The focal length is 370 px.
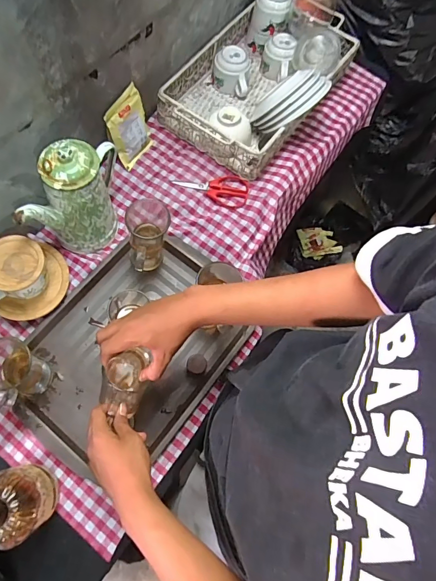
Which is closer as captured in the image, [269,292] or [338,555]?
[338,555]

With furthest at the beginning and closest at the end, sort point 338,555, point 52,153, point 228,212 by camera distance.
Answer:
point 228,212 > point 52,153 > point 338,555

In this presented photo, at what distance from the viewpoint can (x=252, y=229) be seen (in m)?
0.750

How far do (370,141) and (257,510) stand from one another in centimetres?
102.9

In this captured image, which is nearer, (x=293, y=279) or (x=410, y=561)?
(x=410, y=561)

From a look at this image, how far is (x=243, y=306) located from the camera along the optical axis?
1.521 feet

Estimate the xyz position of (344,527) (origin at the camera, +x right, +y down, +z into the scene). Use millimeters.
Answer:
(69, 137, 232)

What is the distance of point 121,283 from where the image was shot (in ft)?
2.283

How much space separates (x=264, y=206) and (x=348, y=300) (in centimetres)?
36.3

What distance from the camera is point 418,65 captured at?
3.042 feet

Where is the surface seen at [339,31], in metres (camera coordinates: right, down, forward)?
(0.252, -0.572, 0.877)

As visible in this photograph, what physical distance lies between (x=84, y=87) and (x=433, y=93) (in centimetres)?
85.7

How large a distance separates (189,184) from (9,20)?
16.27 inches

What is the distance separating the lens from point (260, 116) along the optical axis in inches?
30.72

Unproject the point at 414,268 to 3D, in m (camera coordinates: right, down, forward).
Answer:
(0.172, -0.021, 0.374)

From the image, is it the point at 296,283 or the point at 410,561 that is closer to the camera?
the point at 410,561

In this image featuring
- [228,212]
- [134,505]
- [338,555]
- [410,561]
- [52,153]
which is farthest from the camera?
[228,212]

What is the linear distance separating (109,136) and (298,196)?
422mm

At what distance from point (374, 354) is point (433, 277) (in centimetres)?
8.4

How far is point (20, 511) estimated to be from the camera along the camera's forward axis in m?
0.429

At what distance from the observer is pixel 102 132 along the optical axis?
68.9cm

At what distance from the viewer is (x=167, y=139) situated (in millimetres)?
793

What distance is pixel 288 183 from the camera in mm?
785
